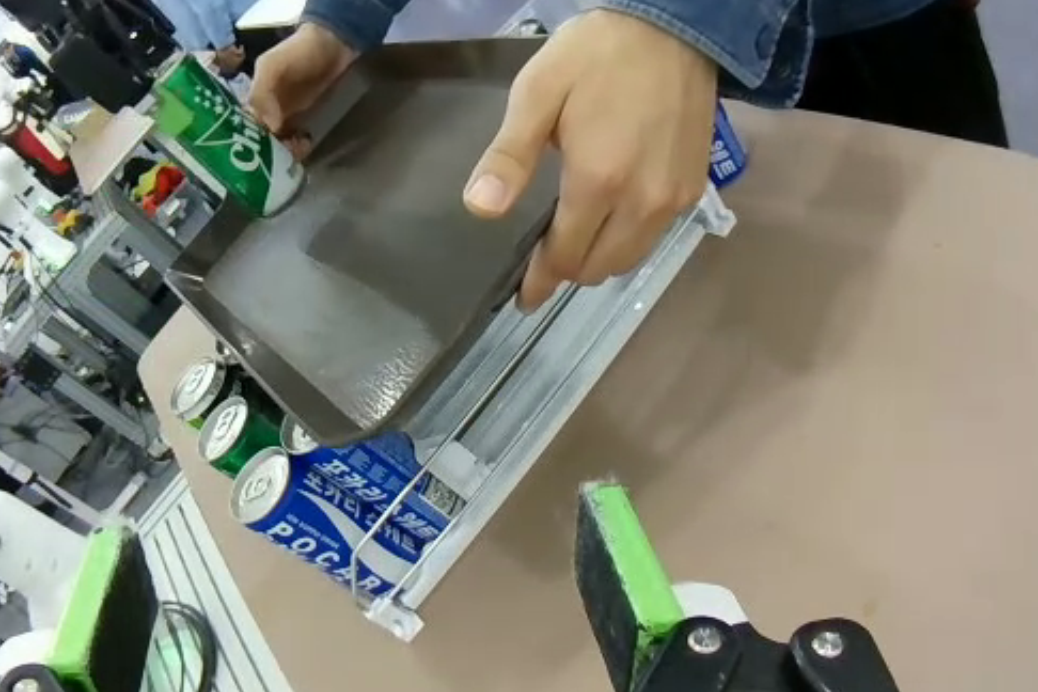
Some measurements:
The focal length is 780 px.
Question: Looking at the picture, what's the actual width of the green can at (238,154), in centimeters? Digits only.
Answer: 4.9

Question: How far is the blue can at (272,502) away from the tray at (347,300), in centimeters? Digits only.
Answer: 14.1

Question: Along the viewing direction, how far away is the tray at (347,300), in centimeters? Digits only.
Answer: 50.3

